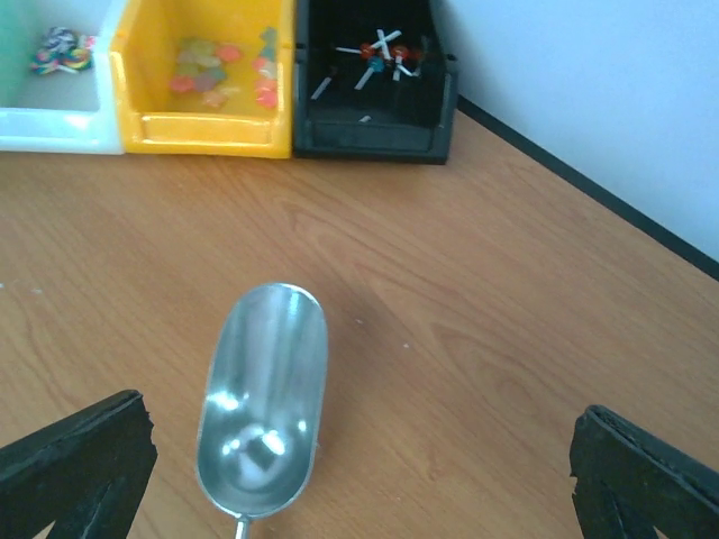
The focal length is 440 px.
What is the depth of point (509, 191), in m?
0.371
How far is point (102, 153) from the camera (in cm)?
31.8
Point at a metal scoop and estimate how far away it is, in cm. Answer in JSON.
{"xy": [267, 373], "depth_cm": 23.2}
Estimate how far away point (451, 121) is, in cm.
33.0
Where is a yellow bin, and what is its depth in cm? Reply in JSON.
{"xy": [163, 120], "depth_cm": 31.2}
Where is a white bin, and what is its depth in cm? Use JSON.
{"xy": [30, 126], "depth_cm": 30.4}
